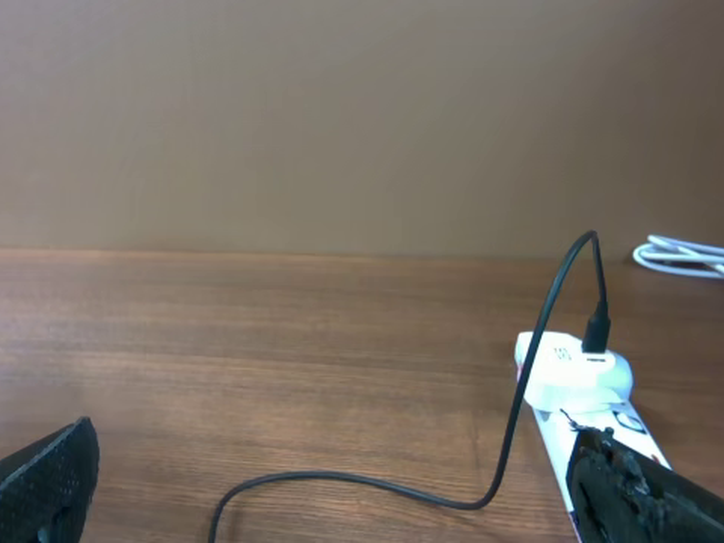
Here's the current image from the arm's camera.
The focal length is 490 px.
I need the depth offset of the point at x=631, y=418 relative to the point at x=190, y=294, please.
about -8.0 inches
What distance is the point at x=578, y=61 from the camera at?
about 21.1 inches
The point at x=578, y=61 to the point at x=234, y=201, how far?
about 16.9 inches
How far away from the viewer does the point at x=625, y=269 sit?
about 24.1 inches
